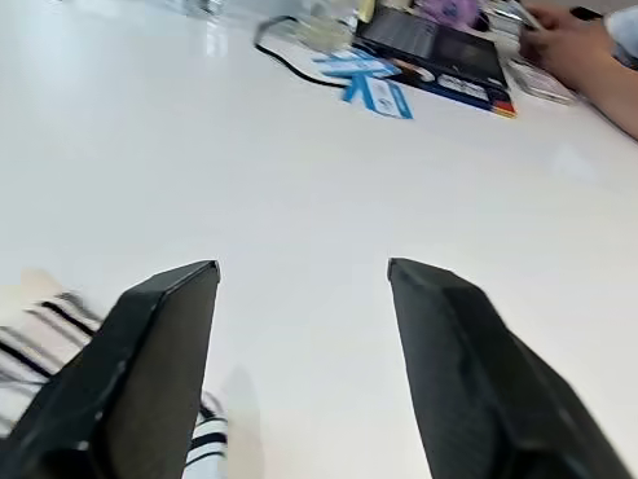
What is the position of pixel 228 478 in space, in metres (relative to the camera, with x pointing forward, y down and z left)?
(0.129, 0.079, 0.030)

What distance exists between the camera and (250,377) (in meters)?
0.159

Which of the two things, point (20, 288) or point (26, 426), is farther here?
point (20, 288)

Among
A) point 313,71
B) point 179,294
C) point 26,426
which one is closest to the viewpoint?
point 26,426

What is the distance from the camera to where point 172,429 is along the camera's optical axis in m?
0.072

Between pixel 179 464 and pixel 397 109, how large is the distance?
404mm

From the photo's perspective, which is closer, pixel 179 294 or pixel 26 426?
pixel 26 426

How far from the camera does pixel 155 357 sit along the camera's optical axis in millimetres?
65

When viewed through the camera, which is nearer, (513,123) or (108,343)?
(108,343)

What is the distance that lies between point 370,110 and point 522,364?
372 mm

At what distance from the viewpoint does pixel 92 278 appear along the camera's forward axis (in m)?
0.172

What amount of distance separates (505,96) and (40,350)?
0.573 meters

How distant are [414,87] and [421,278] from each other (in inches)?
18.04

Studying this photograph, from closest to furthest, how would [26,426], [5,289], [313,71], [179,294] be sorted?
[26,426]
[179,294]
[5,289]
[313,71]

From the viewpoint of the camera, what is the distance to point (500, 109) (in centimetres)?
49.3

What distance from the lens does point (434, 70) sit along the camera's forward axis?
534mm

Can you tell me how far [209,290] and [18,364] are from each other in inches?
3.77

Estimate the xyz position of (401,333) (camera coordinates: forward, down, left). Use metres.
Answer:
(0.095, 0.023, -0.020)

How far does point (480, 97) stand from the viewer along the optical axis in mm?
506

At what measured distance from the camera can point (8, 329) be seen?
145 millimetres

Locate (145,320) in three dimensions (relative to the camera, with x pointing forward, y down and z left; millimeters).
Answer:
(66, 14, 29)

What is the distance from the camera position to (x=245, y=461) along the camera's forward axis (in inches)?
5.30

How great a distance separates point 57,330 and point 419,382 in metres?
0.140
